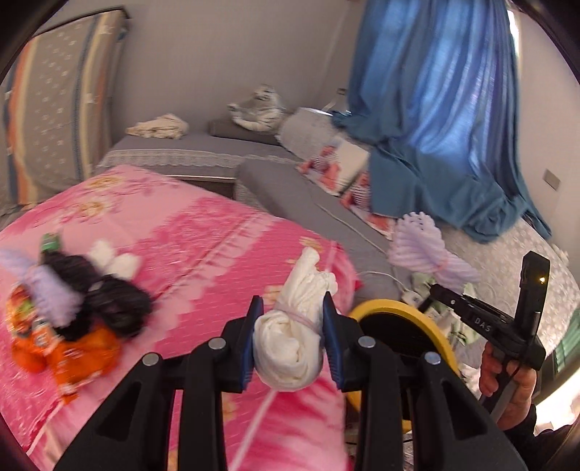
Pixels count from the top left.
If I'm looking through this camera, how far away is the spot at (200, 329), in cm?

23.3

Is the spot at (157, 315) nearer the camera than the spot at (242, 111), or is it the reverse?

spot at (157, 315)

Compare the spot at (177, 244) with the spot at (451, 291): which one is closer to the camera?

spot at (451, 291)

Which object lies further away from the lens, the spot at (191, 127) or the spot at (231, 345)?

spot at (191, 127)

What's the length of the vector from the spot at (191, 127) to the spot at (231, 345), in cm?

239.2

